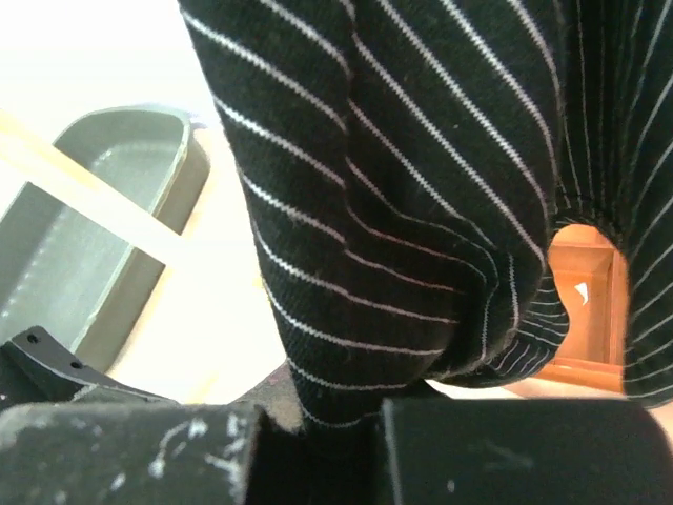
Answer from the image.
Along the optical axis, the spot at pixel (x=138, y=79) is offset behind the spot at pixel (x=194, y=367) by 13 centimeters.
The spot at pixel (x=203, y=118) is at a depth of 62 centimeters.
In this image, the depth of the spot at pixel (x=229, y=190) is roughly 55 centimeters.
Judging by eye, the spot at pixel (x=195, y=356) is 46 centimeters from the camera.
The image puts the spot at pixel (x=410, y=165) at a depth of 7 centimeters.
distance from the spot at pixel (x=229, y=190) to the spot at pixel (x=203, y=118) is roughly 14 centimeters
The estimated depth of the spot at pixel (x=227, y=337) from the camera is 45 centimeters.
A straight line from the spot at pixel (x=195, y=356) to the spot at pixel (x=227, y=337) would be 4 centimeters long.
